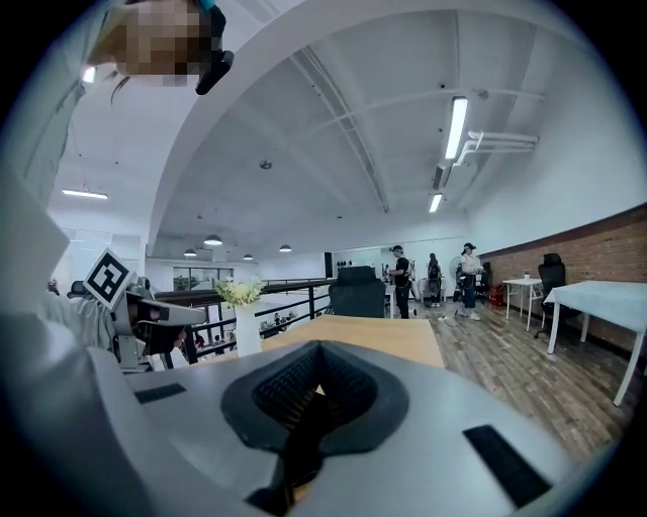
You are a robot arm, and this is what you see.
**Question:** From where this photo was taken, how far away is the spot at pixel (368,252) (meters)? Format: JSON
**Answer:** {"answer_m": 5.52}

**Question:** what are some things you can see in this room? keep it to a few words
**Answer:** tables, chairs, flowers, railing, people, ceiling lights

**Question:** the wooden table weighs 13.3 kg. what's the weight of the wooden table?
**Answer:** the wooden table weighs 13.3 kg.

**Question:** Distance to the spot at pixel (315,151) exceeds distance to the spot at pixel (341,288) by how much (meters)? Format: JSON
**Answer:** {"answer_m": 1.26}

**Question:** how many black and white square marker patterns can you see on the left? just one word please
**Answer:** one

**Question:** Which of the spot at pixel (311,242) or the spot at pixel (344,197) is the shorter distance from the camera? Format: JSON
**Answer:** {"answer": "spot at pixel (344,197)"}

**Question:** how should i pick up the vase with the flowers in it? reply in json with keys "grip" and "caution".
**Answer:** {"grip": "hold it gently around the body of the vase", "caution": "keep it upright and avoid crushing the flowers"}

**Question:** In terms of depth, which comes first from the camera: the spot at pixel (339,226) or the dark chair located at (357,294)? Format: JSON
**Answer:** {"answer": "dark chair located at (357,294)"}

